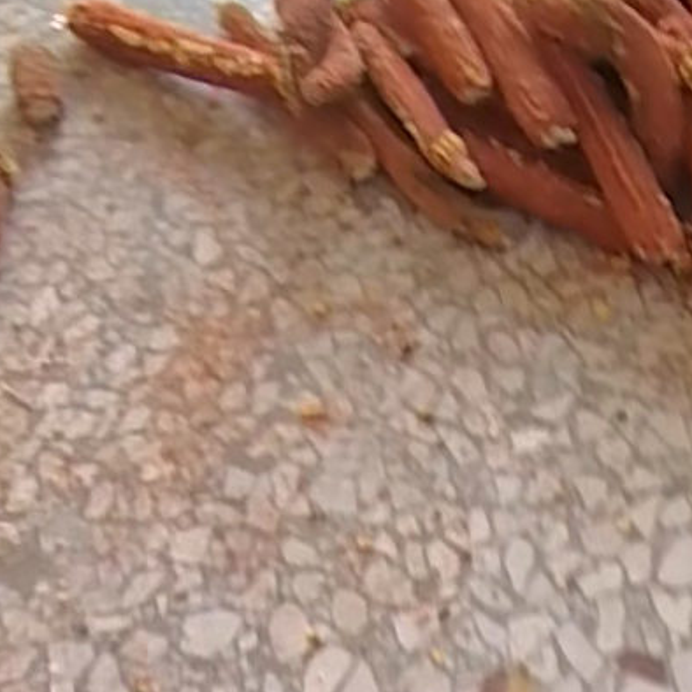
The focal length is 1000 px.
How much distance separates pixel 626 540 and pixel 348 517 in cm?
14.4

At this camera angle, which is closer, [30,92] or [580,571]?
[580,571]

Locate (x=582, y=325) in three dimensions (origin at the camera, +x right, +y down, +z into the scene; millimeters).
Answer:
(140, -12, 583)

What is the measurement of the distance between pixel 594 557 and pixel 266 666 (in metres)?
0.169

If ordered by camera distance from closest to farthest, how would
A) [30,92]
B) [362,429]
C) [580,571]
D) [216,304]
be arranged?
[580,571] → [362,429] → [216,304] → [30,92]

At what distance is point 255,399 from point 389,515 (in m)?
0.108

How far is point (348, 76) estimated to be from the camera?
0.615 m

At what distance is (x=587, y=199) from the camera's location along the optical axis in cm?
60.2

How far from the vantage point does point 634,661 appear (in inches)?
18.69

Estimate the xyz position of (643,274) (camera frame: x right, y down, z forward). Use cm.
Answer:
(18.1, -4.3, 59.2)

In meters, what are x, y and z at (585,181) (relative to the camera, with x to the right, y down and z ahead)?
(0.148, -0.101, 0.600)

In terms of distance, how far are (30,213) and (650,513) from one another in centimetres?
44.5

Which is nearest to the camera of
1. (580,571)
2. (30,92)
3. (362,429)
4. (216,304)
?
(580,571)

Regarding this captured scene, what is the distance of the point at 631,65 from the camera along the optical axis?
54.4cm

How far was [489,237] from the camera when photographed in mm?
617

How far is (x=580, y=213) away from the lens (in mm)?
604

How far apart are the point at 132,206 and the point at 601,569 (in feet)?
1.260

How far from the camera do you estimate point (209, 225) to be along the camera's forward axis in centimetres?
66.4

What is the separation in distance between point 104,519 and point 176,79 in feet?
1.105

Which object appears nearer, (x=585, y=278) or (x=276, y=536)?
(x=276, y=536)

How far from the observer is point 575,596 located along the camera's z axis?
1.625 feet

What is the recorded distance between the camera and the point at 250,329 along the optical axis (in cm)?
61.1

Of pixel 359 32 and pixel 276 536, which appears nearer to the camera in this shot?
pixel 276 536
